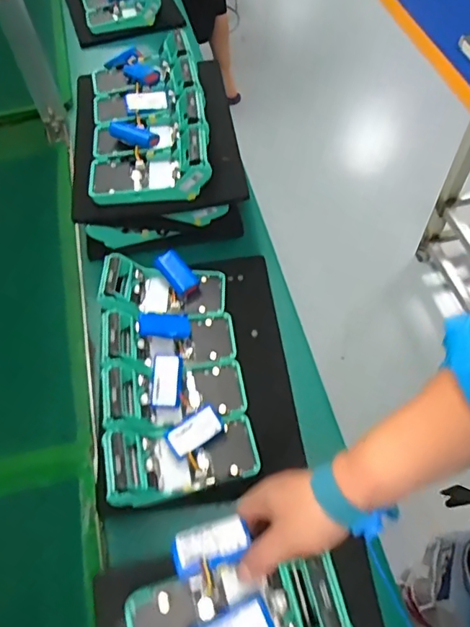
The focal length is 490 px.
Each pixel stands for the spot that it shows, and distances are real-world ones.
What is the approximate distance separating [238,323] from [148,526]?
0.935ft

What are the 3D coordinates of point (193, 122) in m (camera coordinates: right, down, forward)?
(-0.058, -0.268, 0.683)

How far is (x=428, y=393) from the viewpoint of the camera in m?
0.374

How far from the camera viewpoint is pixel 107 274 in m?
0.663

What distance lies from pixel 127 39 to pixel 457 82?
1683mm

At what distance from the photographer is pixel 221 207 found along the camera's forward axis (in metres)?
0.718

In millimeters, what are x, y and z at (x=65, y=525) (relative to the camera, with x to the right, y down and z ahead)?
(-191, 238, 545)

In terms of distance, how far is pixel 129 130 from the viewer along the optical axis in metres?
0.715

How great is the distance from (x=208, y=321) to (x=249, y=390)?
117 millimetres

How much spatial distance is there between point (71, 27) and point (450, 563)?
1279 mm

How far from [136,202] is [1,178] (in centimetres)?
34.8

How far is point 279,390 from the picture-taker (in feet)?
2.089

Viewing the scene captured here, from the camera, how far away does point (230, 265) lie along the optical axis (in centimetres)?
74.3

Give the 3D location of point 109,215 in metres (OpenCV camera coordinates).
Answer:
(-0.180, -0.141, 0.694)

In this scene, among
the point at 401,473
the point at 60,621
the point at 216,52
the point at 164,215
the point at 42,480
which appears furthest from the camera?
the point at 216,52

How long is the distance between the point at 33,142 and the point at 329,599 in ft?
2.967

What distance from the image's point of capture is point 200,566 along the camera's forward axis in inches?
15.79

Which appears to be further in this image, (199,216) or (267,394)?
(199,216)

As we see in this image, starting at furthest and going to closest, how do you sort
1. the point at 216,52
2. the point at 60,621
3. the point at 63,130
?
1. the point at 216,52
2. the point at 63,130
3. the point at 60,621

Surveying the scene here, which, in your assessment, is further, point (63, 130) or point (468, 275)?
point (468, 275)

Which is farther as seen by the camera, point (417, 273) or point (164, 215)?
point (417, 273)

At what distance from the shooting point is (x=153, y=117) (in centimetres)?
74.3

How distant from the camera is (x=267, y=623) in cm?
39.4
